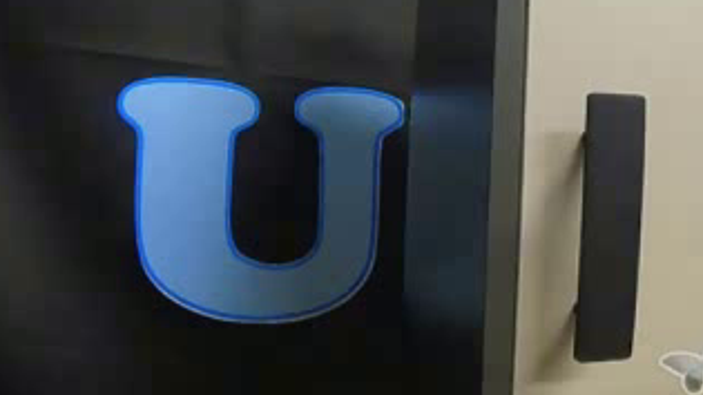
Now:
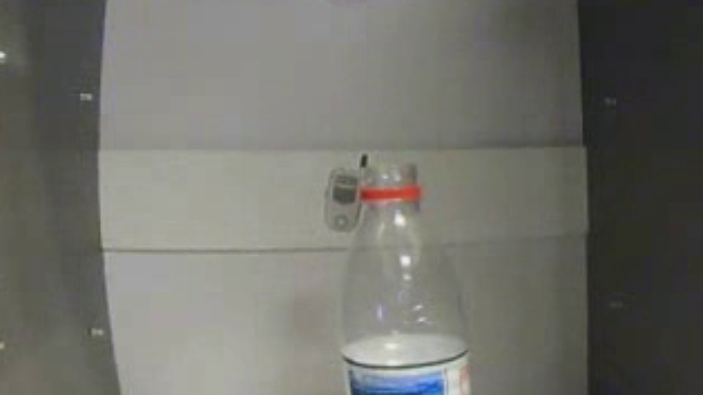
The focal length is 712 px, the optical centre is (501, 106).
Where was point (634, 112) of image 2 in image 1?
out of view
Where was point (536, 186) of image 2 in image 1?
out of view
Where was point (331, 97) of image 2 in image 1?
hidden
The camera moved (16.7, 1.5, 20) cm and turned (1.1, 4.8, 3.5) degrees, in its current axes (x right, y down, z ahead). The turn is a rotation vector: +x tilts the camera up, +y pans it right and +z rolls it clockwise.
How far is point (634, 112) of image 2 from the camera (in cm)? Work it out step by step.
Same point in image 1: out of view, so can't triangulate
Depth by eye ≈ 47.2 cm
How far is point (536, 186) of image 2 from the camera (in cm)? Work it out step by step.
Same point in image 1: out of view, so can't triangulate
Depth by eye ≈ 53.4 cm
